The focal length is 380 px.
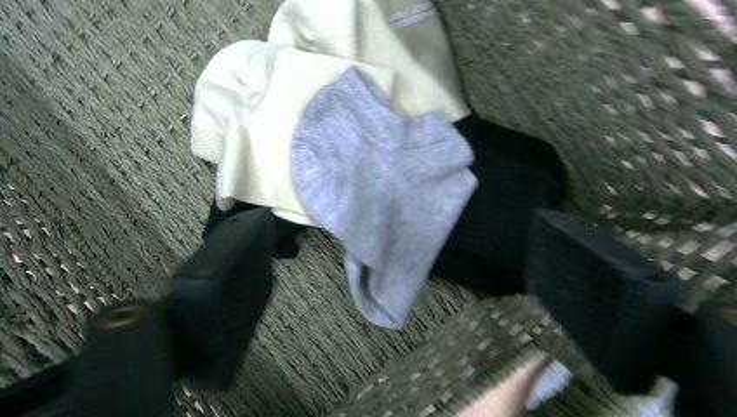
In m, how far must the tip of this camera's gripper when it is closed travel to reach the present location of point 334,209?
0.068

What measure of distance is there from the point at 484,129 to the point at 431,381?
12.7 cm

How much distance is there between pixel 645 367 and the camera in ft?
0.217

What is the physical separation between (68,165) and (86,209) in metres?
0.027

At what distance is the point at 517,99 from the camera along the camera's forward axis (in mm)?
207

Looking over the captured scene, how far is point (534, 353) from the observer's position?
146 mm

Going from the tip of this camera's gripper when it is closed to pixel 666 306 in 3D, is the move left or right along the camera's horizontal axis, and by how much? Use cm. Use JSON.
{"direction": "right", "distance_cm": 4.1}

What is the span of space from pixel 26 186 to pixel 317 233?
170 millimetres

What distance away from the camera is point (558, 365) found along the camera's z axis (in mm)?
131

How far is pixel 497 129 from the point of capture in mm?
198

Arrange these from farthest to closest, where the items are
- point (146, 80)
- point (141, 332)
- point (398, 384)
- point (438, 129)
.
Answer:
1. point (146, 80)
2. point (398, 384)
3. point (438, 129)
4. point (141, 332)

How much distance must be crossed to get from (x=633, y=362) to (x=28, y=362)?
20.7cm

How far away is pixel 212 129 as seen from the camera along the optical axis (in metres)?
0.195

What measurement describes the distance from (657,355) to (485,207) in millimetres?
115

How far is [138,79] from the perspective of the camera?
21.3cm

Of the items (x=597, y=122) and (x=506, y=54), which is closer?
(x=597, y=122)

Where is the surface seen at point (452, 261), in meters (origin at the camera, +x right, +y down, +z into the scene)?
(0.042, 0.026, 0.185)

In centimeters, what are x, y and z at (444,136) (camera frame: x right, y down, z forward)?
(3.4, -3.2, 16.7)

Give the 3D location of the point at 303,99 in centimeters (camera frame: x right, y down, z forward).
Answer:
(-3.1, -5.2, 18.0)

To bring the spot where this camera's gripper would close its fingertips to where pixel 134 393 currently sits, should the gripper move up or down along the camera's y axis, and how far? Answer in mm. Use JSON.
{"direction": "down", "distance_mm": 17}

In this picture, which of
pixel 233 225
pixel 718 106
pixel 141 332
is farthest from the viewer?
pixel 718 106

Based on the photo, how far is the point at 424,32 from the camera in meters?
0.195

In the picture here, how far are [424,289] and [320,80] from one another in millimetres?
127

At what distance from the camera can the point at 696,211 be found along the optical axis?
0.144 metres

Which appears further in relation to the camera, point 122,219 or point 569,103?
point 122,219

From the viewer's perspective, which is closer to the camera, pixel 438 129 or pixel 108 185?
pixel 438 129

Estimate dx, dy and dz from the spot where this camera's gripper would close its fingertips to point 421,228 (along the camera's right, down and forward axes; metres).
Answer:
(0.015, 0.002, 0.055)
